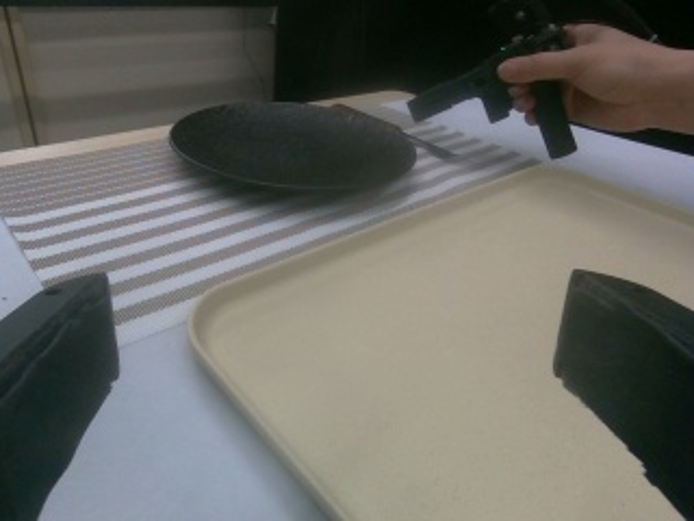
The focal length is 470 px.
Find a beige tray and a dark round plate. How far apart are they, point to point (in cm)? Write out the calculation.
Beige tray: at (376, 344), depth ≈ 22.4 cm
Dark round plate: at (276, 146), depth ≈ 42.2 cm
Gap in the image plane ≈ 15.1 cm
Depth gap = 42.2 − 22.4 = 19.8 cm
Straight-line distance = √(gap in the image plane² + depth gap²) = √(15.1² + 19.8²) = 24.9 cm
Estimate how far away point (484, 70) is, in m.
0.40
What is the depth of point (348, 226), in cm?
32.2
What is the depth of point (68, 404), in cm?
7.6
